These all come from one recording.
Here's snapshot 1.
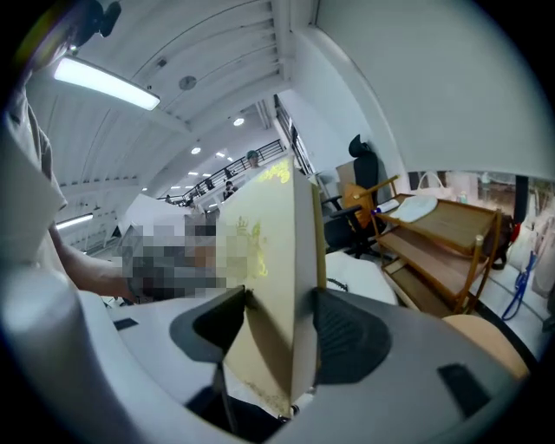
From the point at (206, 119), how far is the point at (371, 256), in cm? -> 321.3
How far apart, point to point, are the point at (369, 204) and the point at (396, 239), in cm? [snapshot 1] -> 31.5
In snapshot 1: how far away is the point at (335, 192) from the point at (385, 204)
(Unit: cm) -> 164.3
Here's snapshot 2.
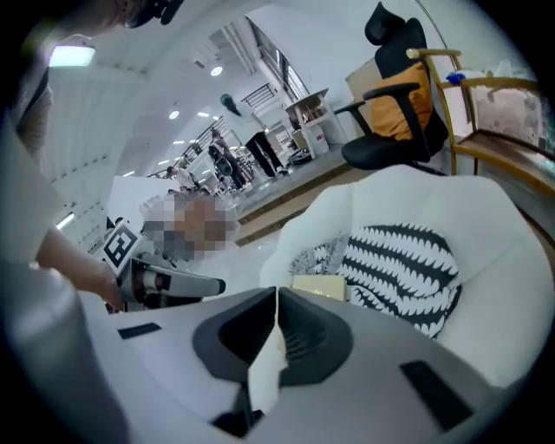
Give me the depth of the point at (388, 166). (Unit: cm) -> 44.4
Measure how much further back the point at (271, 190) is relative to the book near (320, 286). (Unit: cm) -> 152.4
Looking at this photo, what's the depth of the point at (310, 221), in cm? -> 53.6
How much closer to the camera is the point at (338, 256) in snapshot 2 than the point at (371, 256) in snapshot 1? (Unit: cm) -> 72.4
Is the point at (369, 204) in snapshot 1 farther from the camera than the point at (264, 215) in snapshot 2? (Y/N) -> N
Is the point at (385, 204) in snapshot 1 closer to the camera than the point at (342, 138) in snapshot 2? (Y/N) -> Y
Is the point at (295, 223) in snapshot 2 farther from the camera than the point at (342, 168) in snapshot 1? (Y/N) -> N
